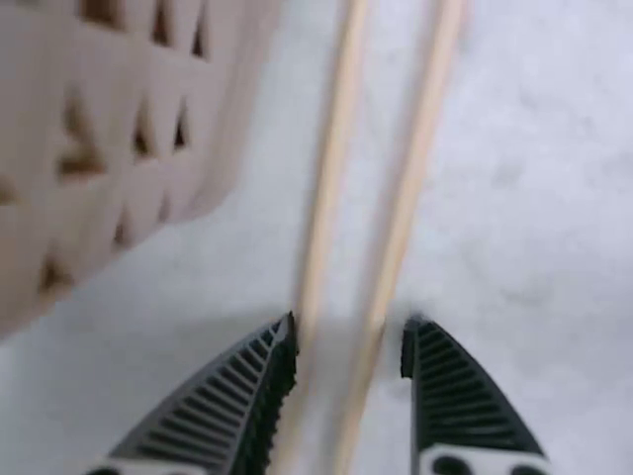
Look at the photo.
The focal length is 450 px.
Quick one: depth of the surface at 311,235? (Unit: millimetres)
about 114 mm
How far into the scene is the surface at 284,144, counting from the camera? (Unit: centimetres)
about 11 cm
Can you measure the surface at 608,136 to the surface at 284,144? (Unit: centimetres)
about 7 cm
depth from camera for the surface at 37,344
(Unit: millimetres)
about 128 mm
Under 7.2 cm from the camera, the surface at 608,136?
no
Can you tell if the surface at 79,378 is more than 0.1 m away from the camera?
yes
